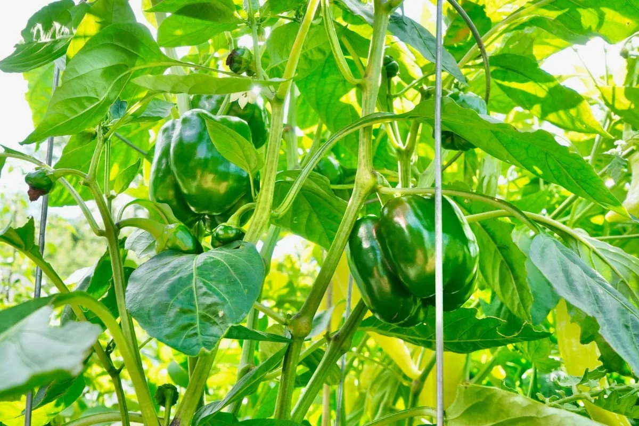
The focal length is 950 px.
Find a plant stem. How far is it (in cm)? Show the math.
Pixel: (329, 360)
Edges: (293, 420), (363, 301)
Apparent size = √((363 − 293)² + (420 − 301)²) = 138 px
Actual size ≈ 9.3 cm
Depth = focal length × actual size ÷ apparent size = 950 × 9.3 ÷ 138 = 64.0 cm
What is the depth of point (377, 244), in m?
0.66
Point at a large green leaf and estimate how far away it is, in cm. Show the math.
Pixel: (521, 150)
Edges: (362, 119), (623, 210)
Apparent size = √((623 − 362)² + (210 − 119)²) = 276 px
Actual size ≈ 17.7 cm
Depth = focal length × actual size ÷ apparent size = 950 × 17.7 ÷ 276 = 60.9 cm
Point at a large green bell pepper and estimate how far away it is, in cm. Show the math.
Pixel: (411, 259)
Edges: (355, 280), (473, 234)
Apparent size = √((473 − 355)² + (280 − 234)²) = 127 px
Actual size ≈ 8.7 cm
Depth = focal length × actual size ÷ apparent size = 950 × 8.7 ÷ 127 = 65.1 cm
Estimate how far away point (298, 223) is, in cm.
75.6
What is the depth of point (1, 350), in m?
0.42
